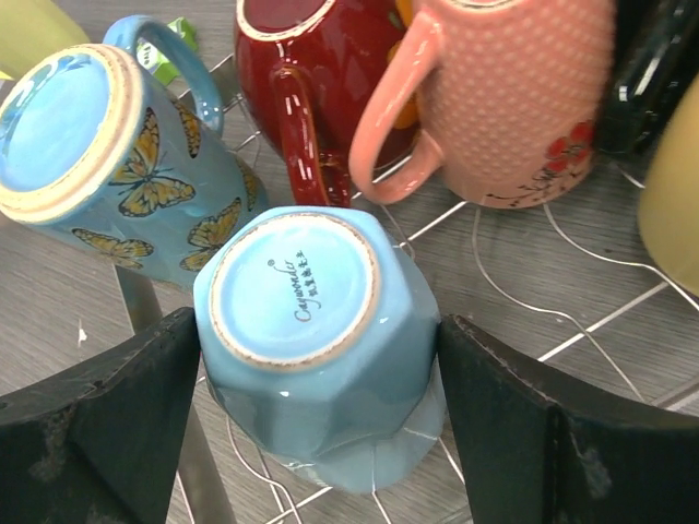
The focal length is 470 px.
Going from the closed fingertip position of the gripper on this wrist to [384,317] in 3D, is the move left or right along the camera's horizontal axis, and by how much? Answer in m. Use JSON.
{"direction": "right", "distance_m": 0.018}

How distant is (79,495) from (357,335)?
0.062m

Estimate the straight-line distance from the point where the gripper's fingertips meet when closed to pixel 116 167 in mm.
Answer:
99

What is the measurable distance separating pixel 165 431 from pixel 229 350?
0.025 meters

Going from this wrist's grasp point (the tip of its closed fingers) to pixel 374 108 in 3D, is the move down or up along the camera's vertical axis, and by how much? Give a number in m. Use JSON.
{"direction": "up", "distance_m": 0.078}

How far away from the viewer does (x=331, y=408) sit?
0.113 metres

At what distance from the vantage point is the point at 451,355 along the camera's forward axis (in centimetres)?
13.0

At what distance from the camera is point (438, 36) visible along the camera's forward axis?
0.158 m

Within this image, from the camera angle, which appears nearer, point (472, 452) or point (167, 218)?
point (472, 452)

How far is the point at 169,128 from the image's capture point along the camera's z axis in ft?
0.635

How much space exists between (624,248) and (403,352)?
18.4 cm

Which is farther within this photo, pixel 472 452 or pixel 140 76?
pixel 140 76

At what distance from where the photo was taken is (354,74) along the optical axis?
0.691 feet

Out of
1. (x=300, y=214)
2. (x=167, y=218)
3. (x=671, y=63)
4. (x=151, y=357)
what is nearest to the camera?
(x=151, y=357)

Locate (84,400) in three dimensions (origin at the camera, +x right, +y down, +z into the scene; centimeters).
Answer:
(-4.5, 2.3, 7.7)

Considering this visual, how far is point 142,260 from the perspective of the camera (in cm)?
22.0

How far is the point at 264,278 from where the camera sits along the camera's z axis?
12.0 cm

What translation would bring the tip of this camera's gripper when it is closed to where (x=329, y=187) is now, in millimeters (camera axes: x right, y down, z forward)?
(-1, -58, 94)

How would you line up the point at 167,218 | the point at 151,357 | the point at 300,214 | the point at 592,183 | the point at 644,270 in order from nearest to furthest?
the point at 151,357
the point at 300,214
the point at 167,218
the point at 644,270
the point at 592,183

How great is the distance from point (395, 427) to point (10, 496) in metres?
0.098

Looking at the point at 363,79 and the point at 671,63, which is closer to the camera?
the point at 671,63

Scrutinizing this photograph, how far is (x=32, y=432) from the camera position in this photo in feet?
0.203

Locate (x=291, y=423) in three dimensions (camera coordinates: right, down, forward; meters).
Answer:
(-0.015, 0.040, 0.117)

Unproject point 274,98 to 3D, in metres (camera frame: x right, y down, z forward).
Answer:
(-0.034, -0.075, 0.215)

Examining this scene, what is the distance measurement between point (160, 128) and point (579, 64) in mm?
156

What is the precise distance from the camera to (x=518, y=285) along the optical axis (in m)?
0.262

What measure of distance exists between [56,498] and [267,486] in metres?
0.232
